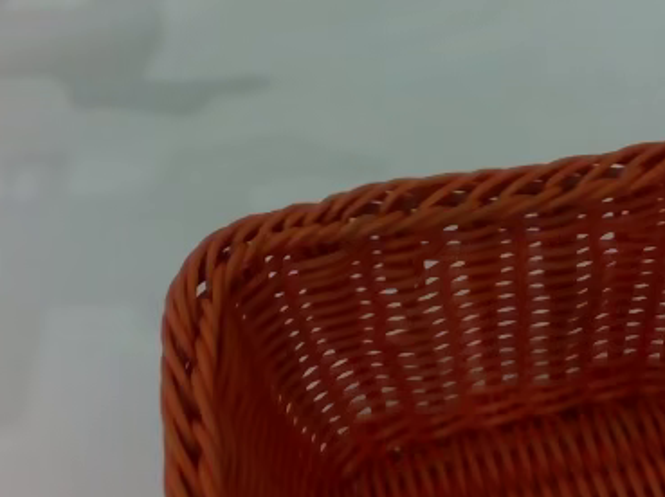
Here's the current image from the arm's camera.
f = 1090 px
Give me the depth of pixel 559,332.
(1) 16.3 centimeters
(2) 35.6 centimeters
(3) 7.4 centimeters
2
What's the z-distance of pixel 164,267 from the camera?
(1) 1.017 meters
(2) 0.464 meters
2
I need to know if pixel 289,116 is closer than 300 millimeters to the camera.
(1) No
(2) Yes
1
